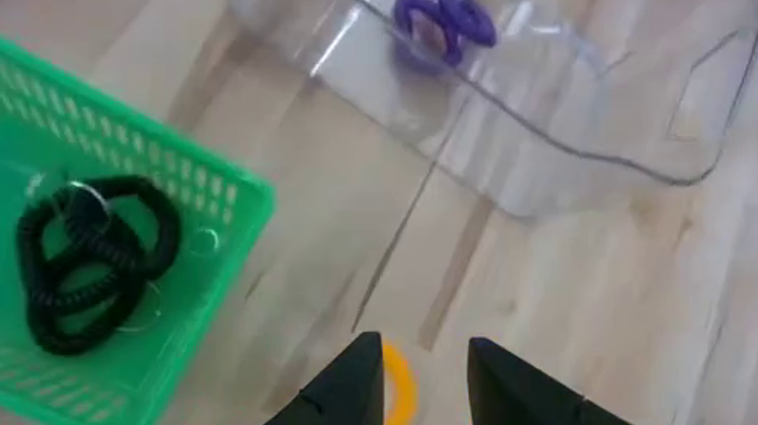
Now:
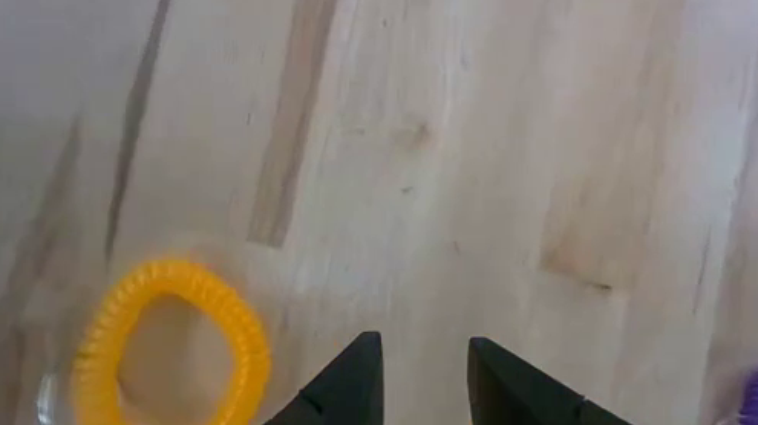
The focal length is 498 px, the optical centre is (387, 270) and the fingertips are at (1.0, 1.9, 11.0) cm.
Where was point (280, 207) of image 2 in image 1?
[435, 330]
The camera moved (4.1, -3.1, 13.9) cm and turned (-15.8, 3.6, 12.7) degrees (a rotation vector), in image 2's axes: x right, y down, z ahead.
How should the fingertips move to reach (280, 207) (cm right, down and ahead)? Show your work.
In image 1: (435, 330)
Lens distortion: small
Corrected for the turn = (435, 330) rotated by (15.8, -3.6, -12.7) degrees = (401, 184)
Parallax in x = 401 - 280 = 121 px
Pixels from centre = 401 - 387 = 14 px
Depth = (focal length × move right - pixels from centre × move ahead) / parallax = (498 × 4.1 - 14 × 13.9) / 121 = (2041.8 - 194.6) / 121 = 1847.2 / 121 = 15.3 cm
Right of the camera = (x - centre x) × depth / focal length = (280 - 387) × 15.3 / 498 = -3.3 cm
Down from the camera = (y - centre y) × depth / focal length = (207 - 270) × 15.3 / 498 = -1.9 cm
Offset = (right, down, depth) - fingertips = (-3.3, -1.9, 15.3) - (1.0, 1.9, 11.0) = (-4.3, -3.8, 4.3) cm
Between the fingers? no
